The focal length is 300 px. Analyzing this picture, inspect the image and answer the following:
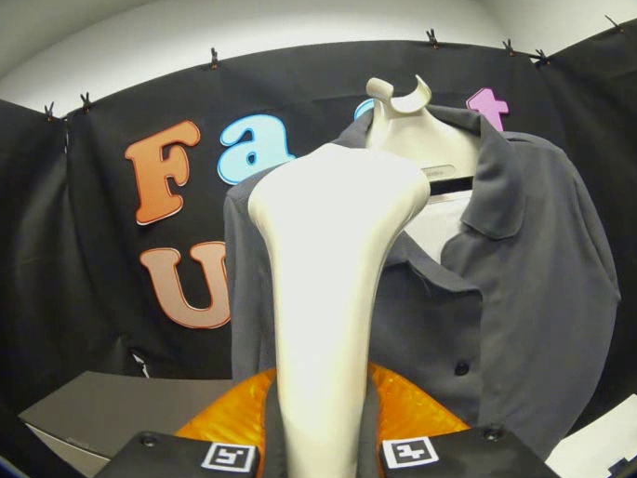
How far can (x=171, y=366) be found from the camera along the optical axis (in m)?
1.026

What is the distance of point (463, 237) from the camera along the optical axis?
26.1 centimetres

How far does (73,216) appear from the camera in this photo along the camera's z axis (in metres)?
0.897

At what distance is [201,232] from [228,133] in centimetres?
38.1

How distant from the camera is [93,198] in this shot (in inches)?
36.60

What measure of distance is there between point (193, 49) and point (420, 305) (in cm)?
131.3

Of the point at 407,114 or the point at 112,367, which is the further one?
the point at 112,367

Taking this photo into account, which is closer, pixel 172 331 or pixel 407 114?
pixel 407 114

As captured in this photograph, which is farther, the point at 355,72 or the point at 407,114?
the point at 355,72

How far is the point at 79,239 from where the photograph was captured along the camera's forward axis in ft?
2.987

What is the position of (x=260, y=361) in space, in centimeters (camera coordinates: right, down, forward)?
(-5.2, 12.7, 25.1)

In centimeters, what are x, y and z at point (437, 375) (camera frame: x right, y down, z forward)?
(11.8, 15.4, 25.7)

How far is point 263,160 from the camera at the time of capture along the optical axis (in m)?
0.911

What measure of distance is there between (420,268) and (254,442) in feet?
0.695

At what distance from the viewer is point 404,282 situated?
263 millimetres

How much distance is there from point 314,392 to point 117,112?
129.9cm

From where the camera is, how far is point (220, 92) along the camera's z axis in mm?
912

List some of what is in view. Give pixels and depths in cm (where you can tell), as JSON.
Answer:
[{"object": "white mannequin torso", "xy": [410, 129], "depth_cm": 29.0}, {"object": "white sheet", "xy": [609, 443]}, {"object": "white garment steamer", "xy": [326, 303]}, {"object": "dark grey button shirt", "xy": [527, 292], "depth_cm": 25.5}]
